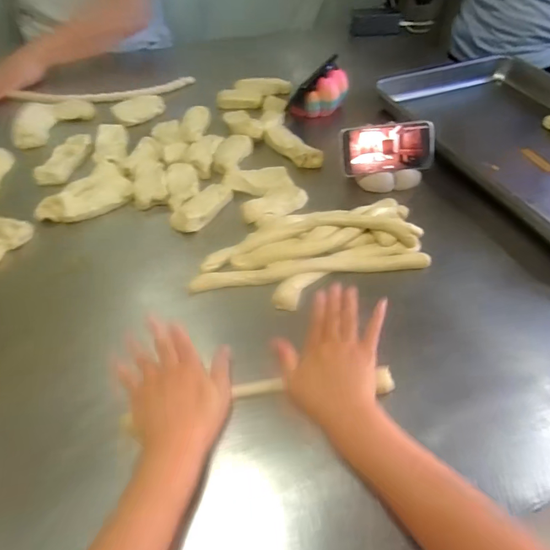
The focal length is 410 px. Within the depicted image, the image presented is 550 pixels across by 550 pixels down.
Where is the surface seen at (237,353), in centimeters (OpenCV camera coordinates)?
(-6.2, 13.5, 70.4)

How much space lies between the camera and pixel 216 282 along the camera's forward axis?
532 mm

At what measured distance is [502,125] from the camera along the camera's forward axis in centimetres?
114.6

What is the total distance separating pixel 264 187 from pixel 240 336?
0.255 m

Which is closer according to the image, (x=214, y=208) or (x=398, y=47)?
(x=214, y=208)

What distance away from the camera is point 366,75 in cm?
120.4

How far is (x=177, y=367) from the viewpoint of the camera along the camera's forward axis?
0.423 meters

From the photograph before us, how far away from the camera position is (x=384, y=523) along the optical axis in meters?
0.363

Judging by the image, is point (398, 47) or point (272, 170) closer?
point (272, 170)

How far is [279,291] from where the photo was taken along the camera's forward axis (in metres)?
0.511

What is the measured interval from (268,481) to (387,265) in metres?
0.305

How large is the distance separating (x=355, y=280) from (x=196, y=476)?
30.0 cm

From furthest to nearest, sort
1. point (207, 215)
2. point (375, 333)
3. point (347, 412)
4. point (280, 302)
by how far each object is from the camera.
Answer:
point (207, 215), point (280, 302), point (375, 333), point (347, 412)

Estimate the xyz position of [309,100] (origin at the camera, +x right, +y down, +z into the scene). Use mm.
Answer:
(70, -336, 788)

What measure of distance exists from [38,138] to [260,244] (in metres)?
0.488

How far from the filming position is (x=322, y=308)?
474 millimetres

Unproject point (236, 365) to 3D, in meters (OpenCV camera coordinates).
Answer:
(-0.063, 0.154, 0.702)

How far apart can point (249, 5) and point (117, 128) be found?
1017 mm

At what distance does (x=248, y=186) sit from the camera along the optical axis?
655 mm

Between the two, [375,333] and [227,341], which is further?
[227,341]

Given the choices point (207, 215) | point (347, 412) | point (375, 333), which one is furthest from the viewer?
point (207, 215)

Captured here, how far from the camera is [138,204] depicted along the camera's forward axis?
2.108ft

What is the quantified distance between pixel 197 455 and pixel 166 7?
151.5cm
